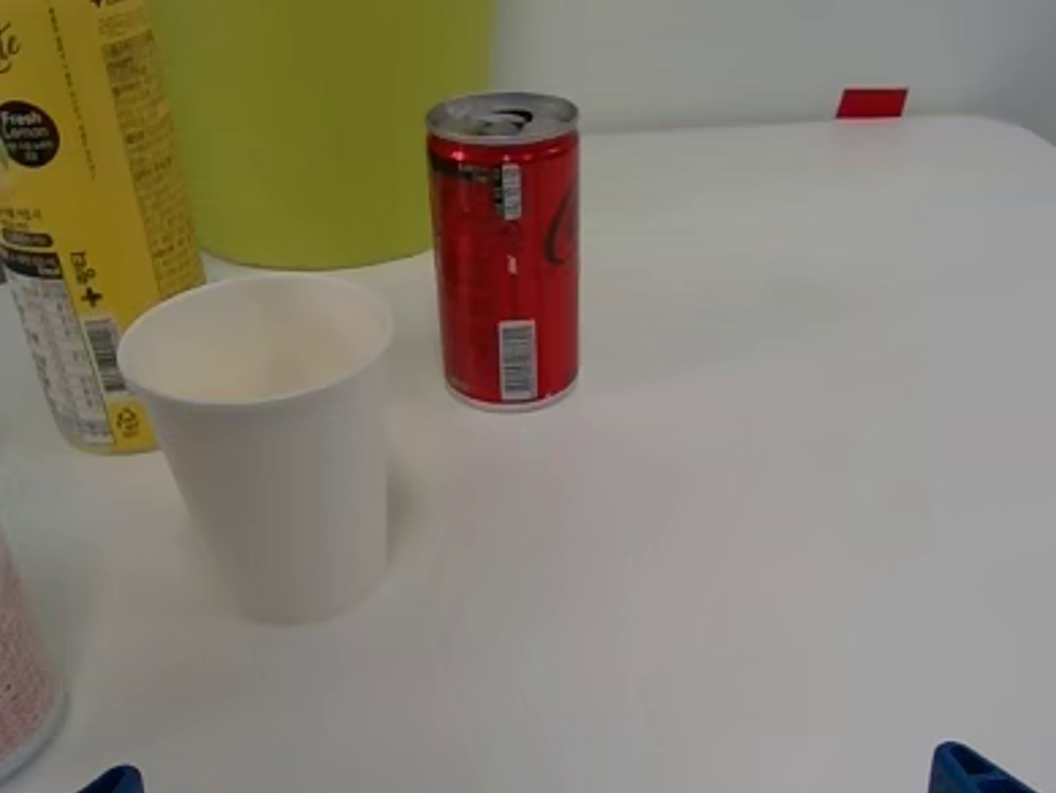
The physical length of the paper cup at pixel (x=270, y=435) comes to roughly 9.9 centimeters.
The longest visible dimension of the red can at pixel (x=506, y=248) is 11.1 centimeters.
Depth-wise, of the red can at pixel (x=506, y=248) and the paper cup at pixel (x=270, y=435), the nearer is the paper cup.
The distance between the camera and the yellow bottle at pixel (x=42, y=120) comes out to 31.0 centimeters.
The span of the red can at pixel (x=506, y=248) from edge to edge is 5.0 centimeters.
